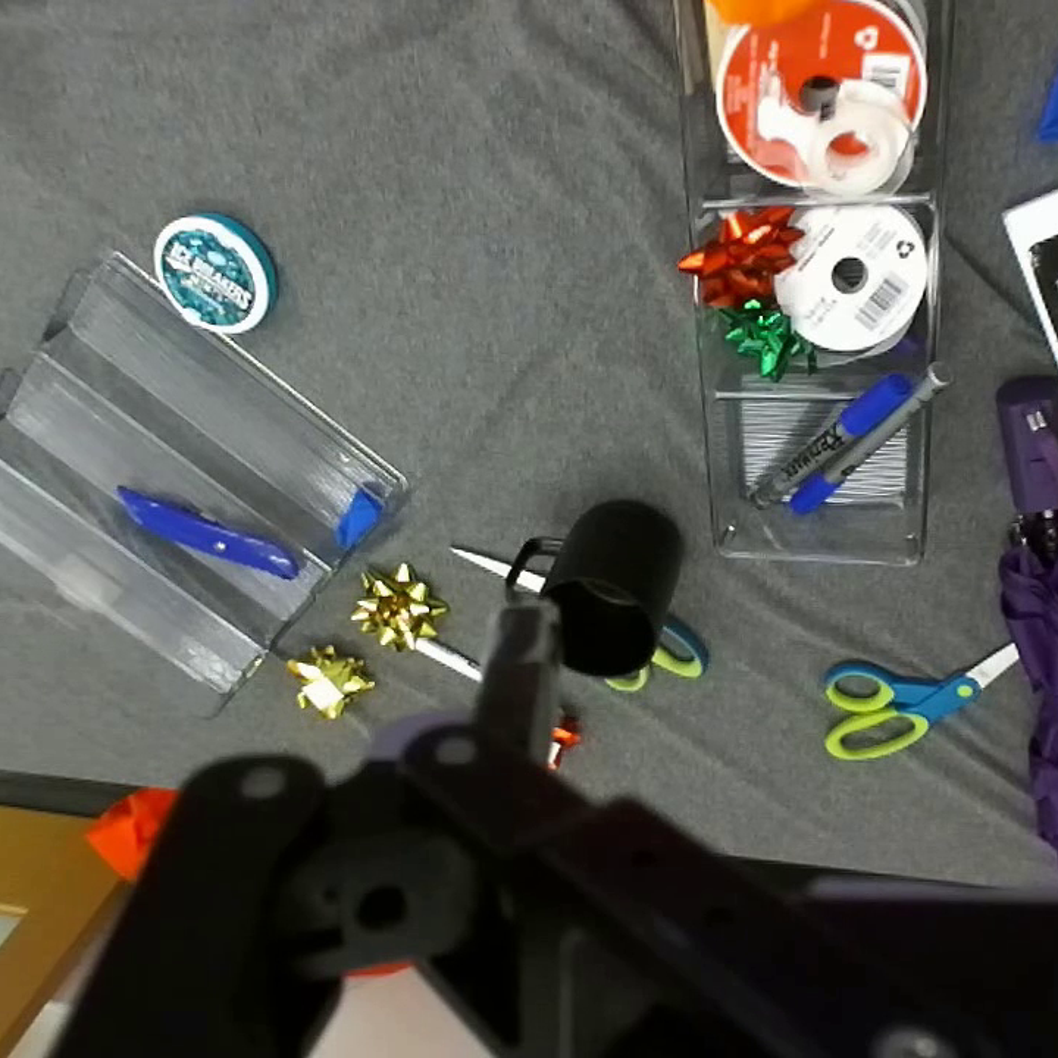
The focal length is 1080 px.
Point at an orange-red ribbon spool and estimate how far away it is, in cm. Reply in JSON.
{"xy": [760, 88], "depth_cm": 51.8}
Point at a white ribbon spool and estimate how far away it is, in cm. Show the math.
Location: (876, 257)
Edges: (773, 279), (927, 279)
Size in pixels = 927 − 773 = 154 px
Actual size ≈ 8.4 cm
Distance from the camera = focal length × actual size / size in pixels = 1080 × 8.4 / 154 = 58.9 cm
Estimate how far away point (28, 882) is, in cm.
196.1
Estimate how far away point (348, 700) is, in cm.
92.1
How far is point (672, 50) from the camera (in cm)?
57.4
